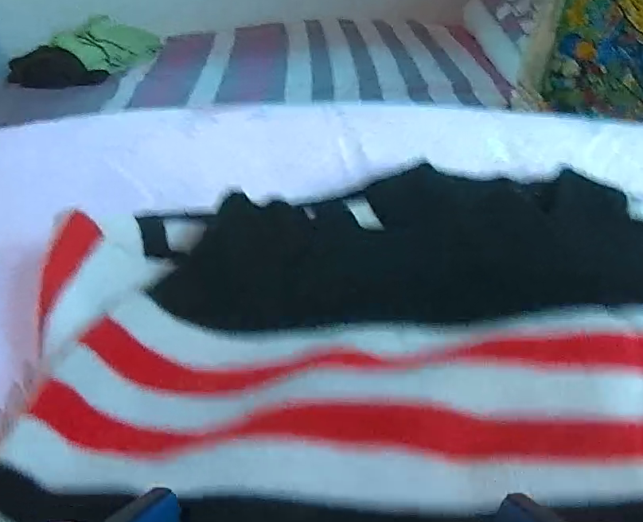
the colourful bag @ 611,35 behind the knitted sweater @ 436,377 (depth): 89.5 cm
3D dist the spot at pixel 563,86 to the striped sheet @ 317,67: 55.2 cm
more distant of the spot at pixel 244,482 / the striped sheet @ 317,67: the striped sheet @ 317,67
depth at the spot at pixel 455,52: 144.2 cm
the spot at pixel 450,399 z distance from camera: 18.1 cm
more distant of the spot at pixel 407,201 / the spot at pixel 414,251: the spot at pixel 407,201
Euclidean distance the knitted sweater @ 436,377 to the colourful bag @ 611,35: 118.6 cm
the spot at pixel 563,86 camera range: 114.6 cm
